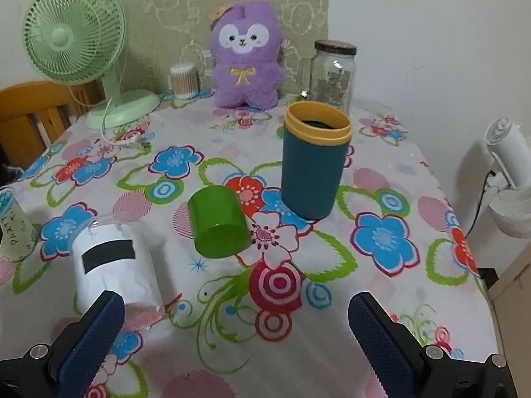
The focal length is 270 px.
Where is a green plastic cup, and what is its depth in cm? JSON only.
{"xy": [217, 219], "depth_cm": 22.3}
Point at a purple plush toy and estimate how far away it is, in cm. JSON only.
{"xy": [246, 36], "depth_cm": 40.8}
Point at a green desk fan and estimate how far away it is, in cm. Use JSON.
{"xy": [76, 20], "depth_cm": 28.7}
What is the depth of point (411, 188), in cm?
30.9
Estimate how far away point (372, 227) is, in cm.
26.6
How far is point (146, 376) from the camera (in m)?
0.17
